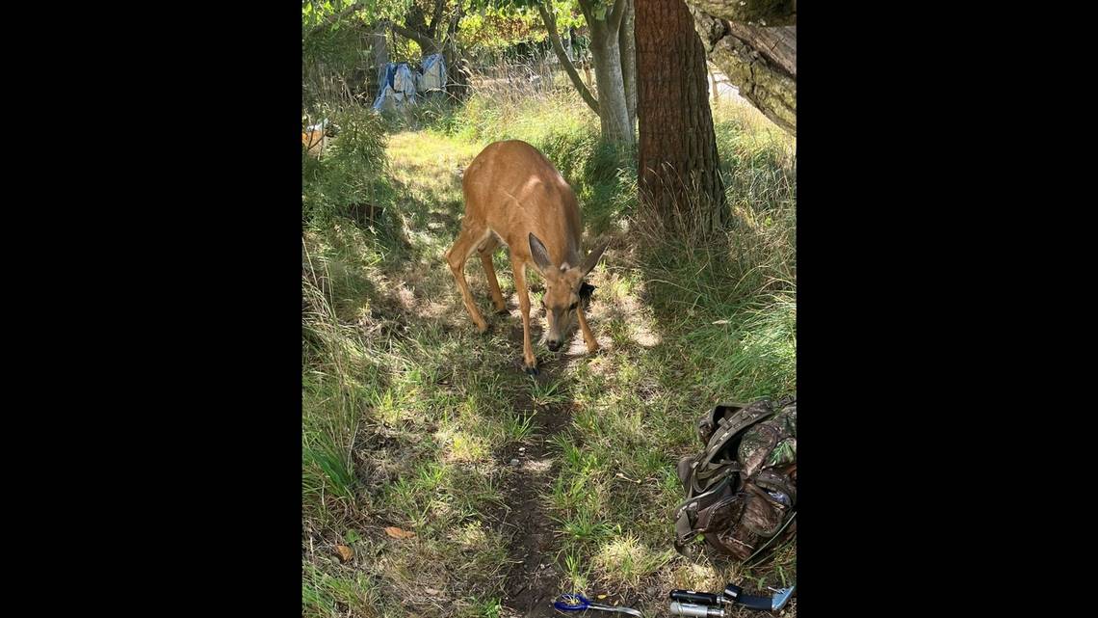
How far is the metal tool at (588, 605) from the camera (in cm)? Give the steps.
Opposite edges: (553, 604), (640, 611)
Real span across the view ≈ 36.2 cm
Span in the image = √((640 - 553)² + (611 - 604)²) = 87 px
Focal length ≈ 930 px
Distance = focal length × real span / span in the image = 930 × 36.2 / 87 = 387.0 cm
